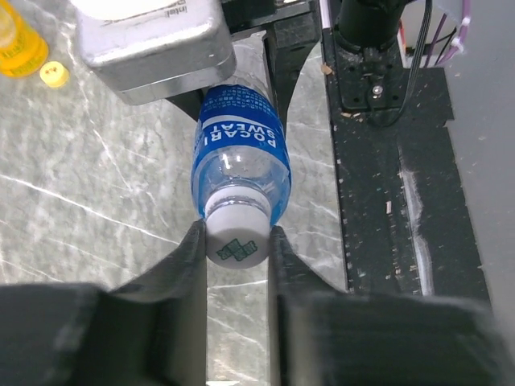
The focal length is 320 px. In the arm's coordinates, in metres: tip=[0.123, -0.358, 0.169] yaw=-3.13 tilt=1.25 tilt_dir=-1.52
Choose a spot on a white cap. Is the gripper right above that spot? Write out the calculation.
White cap: at (238, 227)
Going straight down, the gripper lands at: (243, 232)
Offset right in the image ≈ 0.001 m
Offset up in the image ≈ -0.003 m
Image right, in the arm's axes = (cos(yaw), sin(yaw)) = (cos(-3.13), sin(-3.13)) = (-1.000, -0.012)
Image up, in the arm's axes = (-sin(yaw), cos(yaw)) = (0.012, -1.000)
Move = offset right * image right + offset up * image up = 0.001 * (-1.000, -0.012) + (-0.003) * (0.012, -1.000) = (-0.001, 0.003) m
New position = tip + move = (0.123, -0.358) + (-0.001, 0.003) = (0.122, -0.355) m
Length of the move = sqrt((-0.001)^2 + 0.003^2) = 0.003 m
Lined up (within 0.02 m)? 0.003 < 0.02, so yes
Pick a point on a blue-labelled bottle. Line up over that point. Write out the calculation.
Blue-labelled bottle: at (240, 173)
Going straight down, the gripper lands at: (243, 232)
Offset right in the image ≈ 0.000 m
Offset up in the image ≈ 0.023 m
Image right, in the arm's axes = (cos(yaw), sin(yaw)) = (cos(-3.13), sin(-3.13)) = (-1.000, -0.012)
Image up, in the arm's axes = (-sin(yaw), cos(yaw)) = (0.012, -1.000)
Move = offset right * image right + offset up * image up = 0.000 * (-1.000, -0.012) + 0.023 * (0.012, -1.000) = (0.000, -0.023) m
New position = tip + move = (0.123, -0.358) + (0.000, -0.023) = (0.123, -0.381) m
Length of the move = sqrt(0.000^2 + (-0.023)^2) = 0.023 m
Lined up before the move (within 0.02 m)? 0.023 >= 0.02, so no
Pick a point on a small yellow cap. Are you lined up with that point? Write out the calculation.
Small yellow cap: at (54, 74)
Going straight down, the gripper lands at: (243, 232)
Offset right in the image ≈ -0.258 m
Offset up in the image ≈ 0.232 m
Image right, in the arm's axes = (cos(yaw), sin(yaw)) = (cos(-3.13), sin(-3.13)) = (-1.000, -0.012)
Image up, in the arm's axes = (-sin(yaw), cos(yaw)) = (0.012, -1.000)
Move = offset right * image right + offset up * image up = -0.258 * (-1.000, -0.012) + 0.232 * (0.012, -1.000) = (0.261, -0.229) m
New position = tip + move = (0.123, -0.358) + (0.261, -0.229) = (0.384, -0.587) m
Length of the move = sqrt(0.261^2 + (-0.229)^2) = 0.347 m
Lined up (within 0.02 m)? 0.347 >= 0.02, so no
